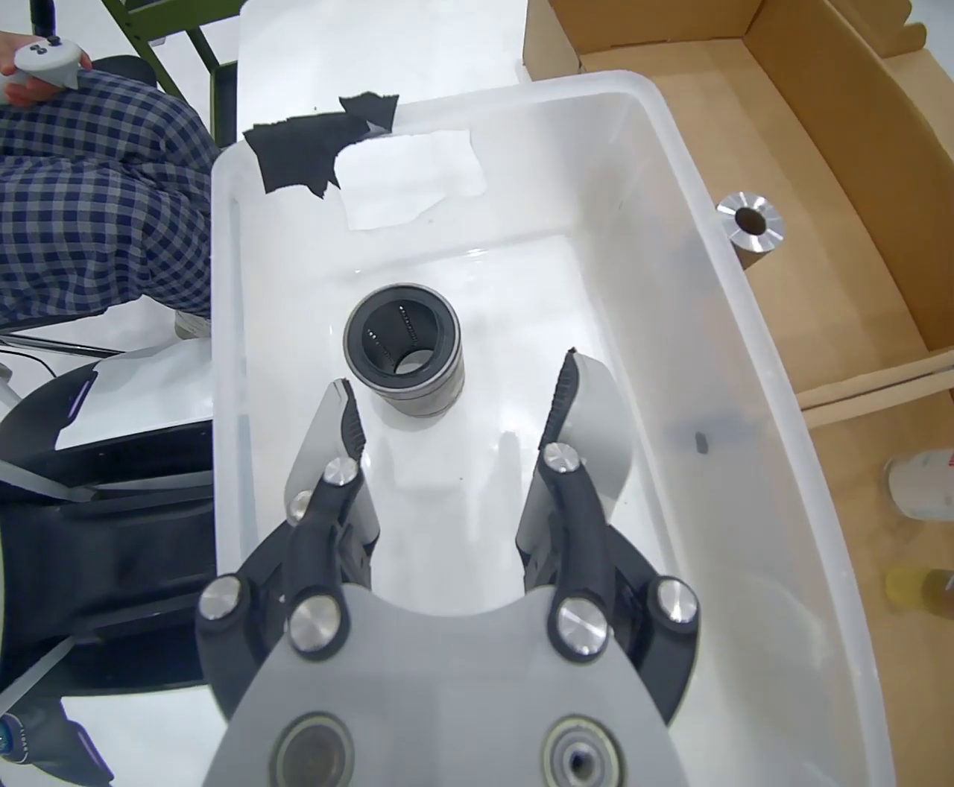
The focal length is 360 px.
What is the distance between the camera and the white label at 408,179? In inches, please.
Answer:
~7.0 in
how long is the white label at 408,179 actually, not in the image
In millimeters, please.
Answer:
~70 mm
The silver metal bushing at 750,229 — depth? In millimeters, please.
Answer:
~186 mm
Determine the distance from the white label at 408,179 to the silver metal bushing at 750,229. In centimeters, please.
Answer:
~18.9 cm
